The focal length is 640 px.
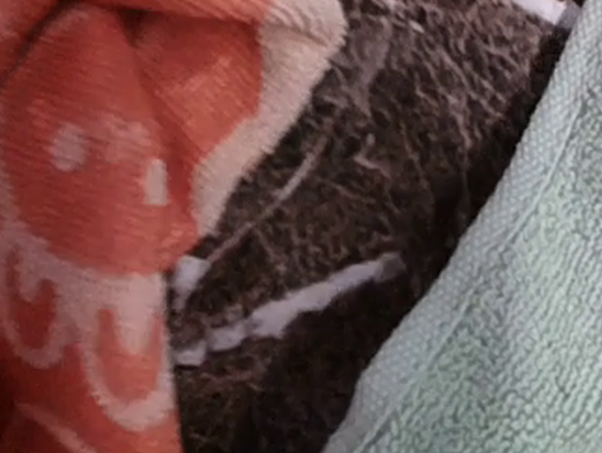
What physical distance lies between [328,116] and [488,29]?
0.03 metres

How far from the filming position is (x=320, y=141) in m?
0.12

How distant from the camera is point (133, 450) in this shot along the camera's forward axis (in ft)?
0.33

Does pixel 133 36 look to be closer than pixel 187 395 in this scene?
Yes

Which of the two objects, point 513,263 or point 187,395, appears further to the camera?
point 187,395

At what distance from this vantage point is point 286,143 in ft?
0.38

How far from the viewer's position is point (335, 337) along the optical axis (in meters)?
0.12

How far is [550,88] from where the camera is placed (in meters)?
0.10

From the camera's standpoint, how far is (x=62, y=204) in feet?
0.31

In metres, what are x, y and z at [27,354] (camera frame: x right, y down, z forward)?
(-0.048, 0.022, 0.103)

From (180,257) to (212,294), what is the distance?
0.01 meters

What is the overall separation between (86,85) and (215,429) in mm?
72

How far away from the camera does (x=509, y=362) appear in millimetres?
103

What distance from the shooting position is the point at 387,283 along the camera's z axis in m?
0.12

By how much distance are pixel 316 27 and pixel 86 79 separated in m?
0.04

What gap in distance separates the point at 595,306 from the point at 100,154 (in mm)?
84

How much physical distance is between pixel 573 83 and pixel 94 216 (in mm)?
81

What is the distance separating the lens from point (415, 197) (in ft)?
0.37

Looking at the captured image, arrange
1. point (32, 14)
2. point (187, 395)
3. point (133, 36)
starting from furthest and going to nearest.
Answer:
point (187, 395), point (133, 36), point (32, 14)

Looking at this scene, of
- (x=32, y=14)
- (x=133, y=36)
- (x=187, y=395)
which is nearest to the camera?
(x=32, y=14)

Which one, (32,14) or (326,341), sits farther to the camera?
(326,341)

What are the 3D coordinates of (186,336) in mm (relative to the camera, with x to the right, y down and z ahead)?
(-23, 22, 125)

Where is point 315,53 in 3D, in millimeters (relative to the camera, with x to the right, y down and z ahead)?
(2, -29, 107)
